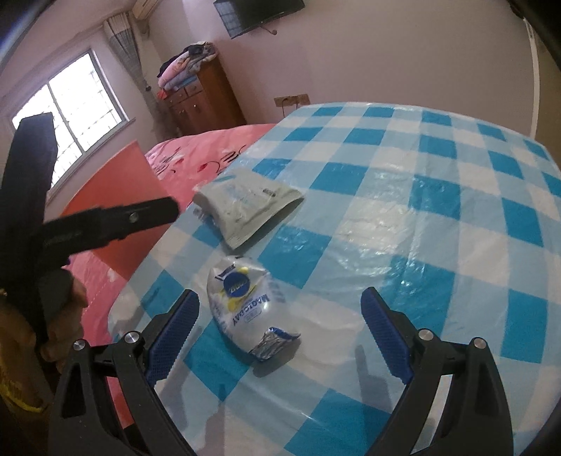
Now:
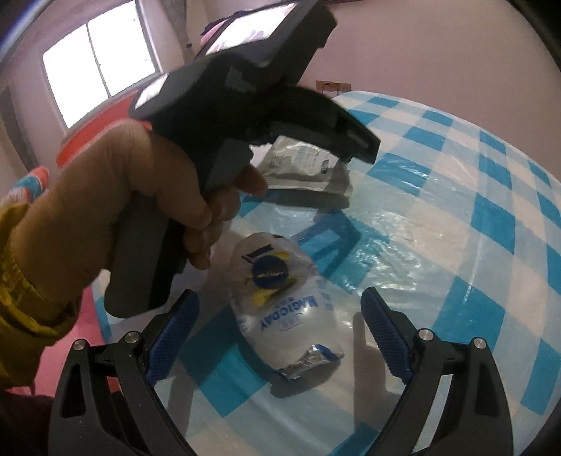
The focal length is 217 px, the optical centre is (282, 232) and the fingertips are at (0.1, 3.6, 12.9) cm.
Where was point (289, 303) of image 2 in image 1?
[250, 303]
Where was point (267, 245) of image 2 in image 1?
[231, 265]
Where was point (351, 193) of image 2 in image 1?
[297, 207]
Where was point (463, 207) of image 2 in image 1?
[401, 192]
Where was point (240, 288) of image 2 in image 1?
[217, 299]
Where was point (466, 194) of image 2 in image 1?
[404, 179]
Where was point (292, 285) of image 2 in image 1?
[253, 290]
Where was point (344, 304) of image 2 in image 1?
[298, 297]
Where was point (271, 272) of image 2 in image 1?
[238, 284]
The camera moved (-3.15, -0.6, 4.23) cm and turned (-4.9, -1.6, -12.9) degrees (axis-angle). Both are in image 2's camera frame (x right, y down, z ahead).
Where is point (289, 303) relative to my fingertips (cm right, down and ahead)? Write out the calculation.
In image 1: (250, 303)
Lens distortion: small
Corrected for the turn = (250, 303) rotated by (4.9, 1.6, 12.9) degrees = (244, 275)
Disparity in x = 244 - 289 = -45 px
Pixels from centre = 244 - 282 = -38 px
Depth = (focal length * move right - pixels from centre * move ahead) / disparity = (217 * (-3.15) - (-38) * 4.23) / (-45) = (-683.55 - (-160.74)) / (-45) = -522.81 / (-45) = 11.6 cm
Right of the camera ≈ 0.4 cm
Down from the camera ≈ 4.0 cm
From the fingertips = (right, down, depth) - fingertips = (0.4, 4.0, 11.6) - (0.1, 3.6, 12.9) = (0.3, 0.4, -1.3) cm
Between the fingers? yes
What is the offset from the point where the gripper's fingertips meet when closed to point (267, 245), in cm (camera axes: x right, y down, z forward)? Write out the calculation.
In image 1: (231, 265)
Lens distortion: small
Corrected for the turn = (231, 265) rotated by (4.9, 1.6, 12.9) degrees = (234, 235)
Disparity in x = 234 - 267 = -33 px
Pixels from centre = 234 - 282 = -48 px
Depth = (focal length * move right - pixels from centre * move ahead) / disparity = (217 * (-3.15) - (-48) * 4.23) / (-33) = (-683.55 - (-203.04)) / (-33) = -480.51 / (-33) = 14.6 cm
Right of the camera = (x - centre x) * depth / focal length = (267 - 282) * 14.6 / 217 = -1.0 cm
Down from the camera = (y - centre y) * depth / focal length = (245 - 232) * 14.6 / 217 = 0.9 cm
From the fingertips = (right, down, depth) - fingertips = (-1.0, 0.9, 14.6) - (0.1, 3.6, 12.9) = (-1.1, -2.7, 1.7) cm
Between the fingers? no
